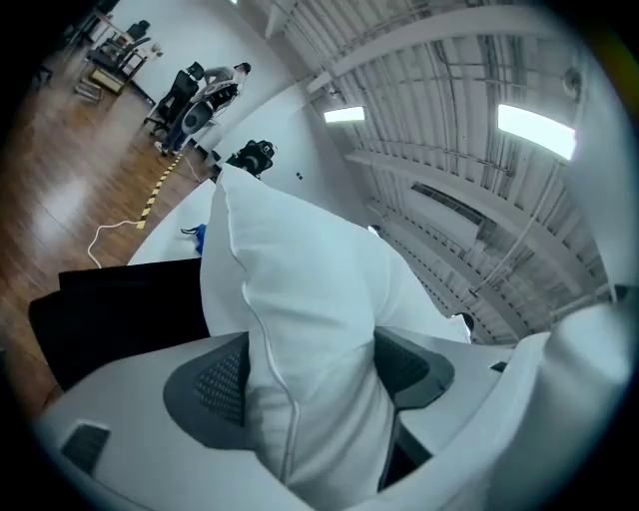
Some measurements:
Pick the nearer of the point at [317, 147] and the point at [368, 174]. Answer: The point at [317, 147].
What distance separates the point at [195, 167] from the camera? Answer: Approx. 7 feet.
depth of the point at [408, 226] Answer: Approx. 12 feet.
Could you tell me how far apart the point at [408, 226] and the point at [368, 174] really are? Answer: Approx. 6 feet.
Looking at this photo, what's the depth of the point at [303, 155]? Answer: Approx. 11 feet.
The point at [195, 167] to the point at [320, 169], how far? Answer: Approx. 10 feet.
please estimate depth for the point at [320, 169] Answer: Approx. 13 feet.
Estimate the camera's range to the point at [281, 173]. Answer: Approx. 12 feet.
